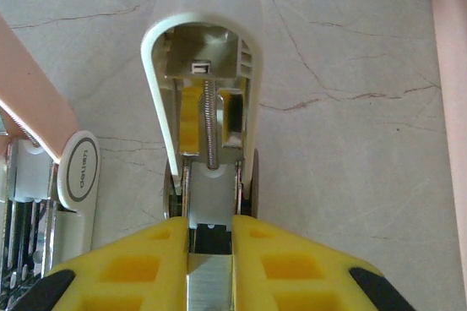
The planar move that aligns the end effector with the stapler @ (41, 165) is 0.053 meters left and 0.011 meters up.
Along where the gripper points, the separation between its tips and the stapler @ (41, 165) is 0.018 meters.
